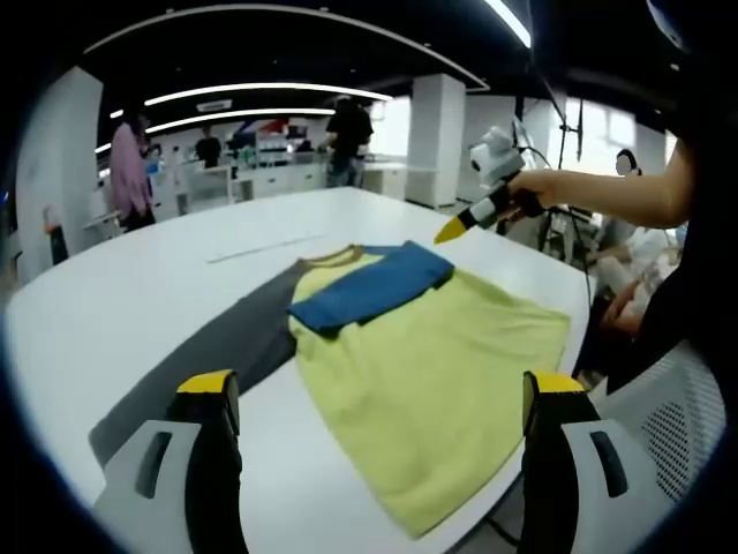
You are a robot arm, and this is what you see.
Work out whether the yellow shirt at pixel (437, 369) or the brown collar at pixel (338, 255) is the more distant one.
the brown collar
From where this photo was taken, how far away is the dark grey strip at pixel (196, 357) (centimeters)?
approx. 21.8 centimeters
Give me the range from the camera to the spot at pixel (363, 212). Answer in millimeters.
approx. 785 millimeters
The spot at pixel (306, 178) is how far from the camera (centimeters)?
approx. 235.8 centimeters
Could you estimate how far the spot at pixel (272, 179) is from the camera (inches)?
approx. 84.8 inches
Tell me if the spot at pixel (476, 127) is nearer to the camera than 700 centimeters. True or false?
true
